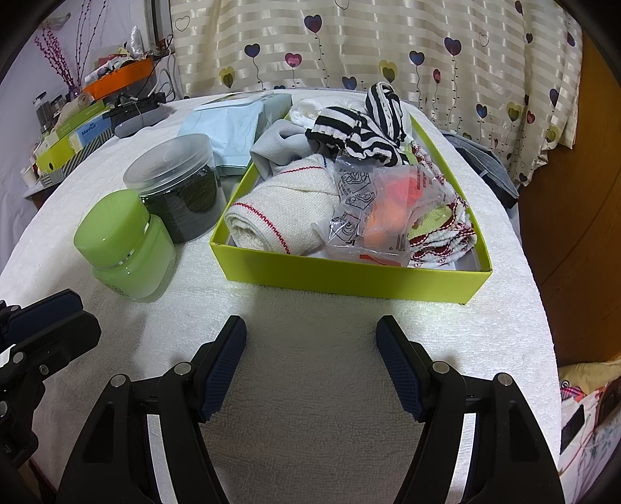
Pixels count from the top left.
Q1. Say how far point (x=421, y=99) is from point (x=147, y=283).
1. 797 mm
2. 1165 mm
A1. 1.

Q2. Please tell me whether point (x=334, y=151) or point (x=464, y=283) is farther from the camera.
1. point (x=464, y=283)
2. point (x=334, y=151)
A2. 2.

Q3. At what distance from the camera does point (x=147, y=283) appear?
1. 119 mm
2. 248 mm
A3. 1.

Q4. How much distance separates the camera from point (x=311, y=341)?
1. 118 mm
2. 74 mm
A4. 1.

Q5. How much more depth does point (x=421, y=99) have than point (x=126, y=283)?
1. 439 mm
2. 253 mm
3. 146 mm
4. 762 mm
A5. 1.

